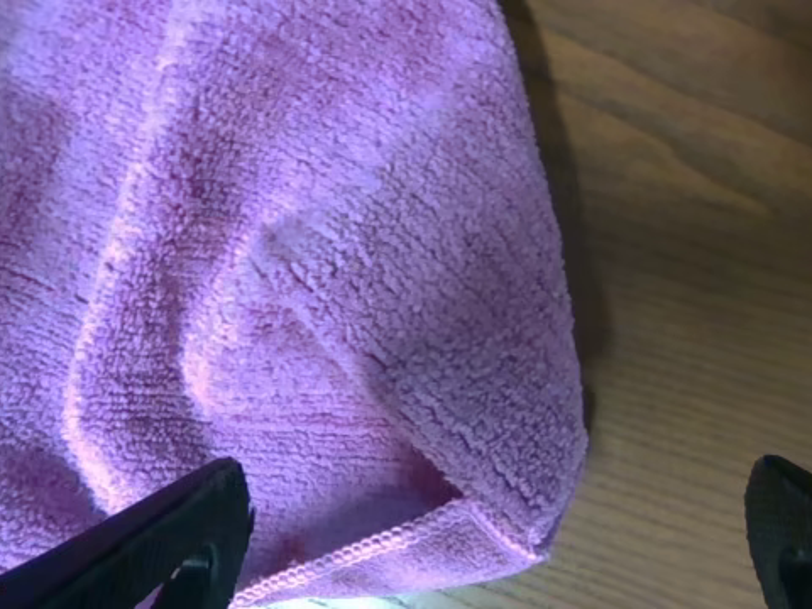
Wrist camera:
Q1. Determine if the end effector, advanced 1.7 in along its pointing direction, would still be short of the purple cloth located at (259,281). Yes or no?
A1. yes

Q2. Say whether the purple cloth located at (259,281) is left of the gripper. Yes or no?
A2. yes

